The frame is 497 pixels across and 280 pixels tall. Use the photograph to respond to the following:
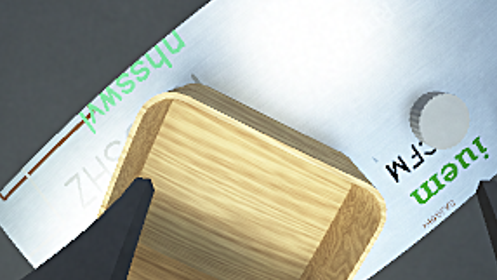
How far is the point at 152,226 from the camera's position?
32.7 cm

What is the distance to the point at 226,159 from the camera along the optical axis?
31.4cm

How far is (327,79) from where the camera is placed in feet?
0.992

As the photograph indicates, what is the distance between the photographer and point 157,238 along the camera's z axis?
1.078ft

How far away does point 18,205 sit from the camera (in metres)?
0.332

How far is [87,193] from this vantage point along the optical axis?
0.327 m

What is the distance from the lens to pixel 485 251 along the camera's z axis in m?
0.328

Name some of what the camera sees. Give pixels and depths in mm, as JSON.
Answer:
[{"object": "bin", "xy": [240, 222], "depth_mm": 323}, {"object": "cap", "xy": [440, 120], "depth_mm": 284}]
